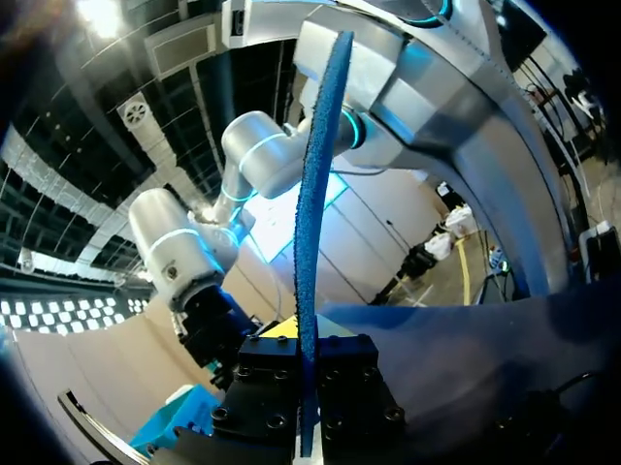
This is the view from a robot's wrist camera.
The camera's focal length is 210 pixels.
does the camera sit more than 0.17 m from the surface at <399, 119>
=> Yes.
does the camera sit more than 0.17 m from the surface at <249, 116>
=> Yes.
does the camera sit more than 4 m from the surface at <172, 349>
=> No.
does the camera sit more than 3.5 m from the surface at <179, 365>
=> No.
